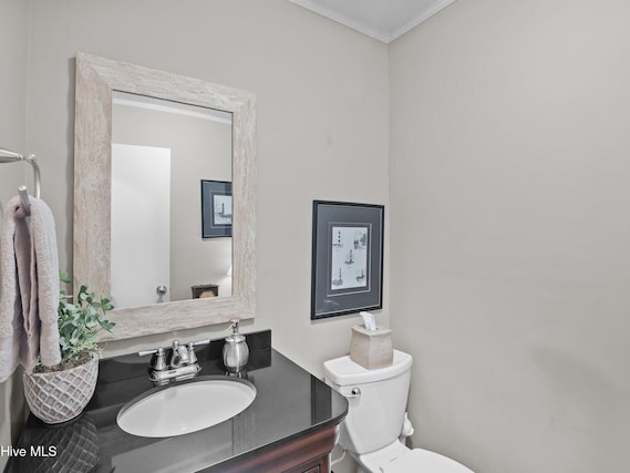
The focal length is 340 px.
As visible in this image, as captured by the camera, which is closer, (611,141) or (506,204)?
(611,141)

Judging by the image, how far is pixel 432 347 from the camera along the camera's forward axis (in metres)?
1.69

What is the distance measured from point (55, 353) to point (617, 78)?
1742mm

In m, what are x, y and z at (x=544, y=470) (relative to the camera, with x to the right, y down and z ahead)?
(0.85, 0.87, 1.27)

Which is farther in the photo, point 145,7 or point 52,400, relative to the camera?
point 145,7

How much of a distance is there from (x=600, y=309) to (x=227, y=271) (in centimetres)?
134

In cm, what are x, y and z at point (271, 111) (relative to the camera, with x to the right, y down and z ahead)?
(-20, -56, 152)

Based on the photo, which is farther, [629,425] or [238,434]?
[629,425]

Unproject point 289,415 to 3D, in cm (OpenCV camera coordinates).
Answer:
(-7, 51, 96)

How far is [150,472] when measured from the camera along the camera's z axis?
2.39ft

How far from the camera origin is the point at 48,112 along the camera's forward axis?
1079 millimetres

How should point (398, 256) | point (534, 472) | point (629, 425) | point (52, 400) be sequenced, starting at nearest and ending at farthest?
point (52, 400) → point (629, 425) → point (534, 472) → point (398, 256)

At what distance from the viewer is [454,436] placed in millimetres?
1578

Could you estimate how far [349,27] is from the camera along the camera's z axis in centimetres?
177

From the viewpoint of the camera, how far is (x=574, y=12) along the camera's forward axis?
3.93ft

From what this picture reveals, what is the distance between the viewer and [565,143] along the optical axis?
4.02 feet

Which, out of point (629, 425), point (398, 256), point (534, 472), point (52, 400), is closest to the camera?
point (52, 400)

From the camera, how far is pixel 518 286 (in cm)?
136

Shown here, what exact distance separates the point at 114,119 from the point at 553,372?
5.97ft

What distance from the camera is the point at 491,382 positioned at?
1.45 meters

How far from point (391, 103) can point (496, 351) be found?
1364 mm

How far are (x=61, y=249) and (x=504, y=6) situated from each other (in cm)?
191

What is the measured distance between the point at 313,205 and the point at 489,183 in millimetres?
779
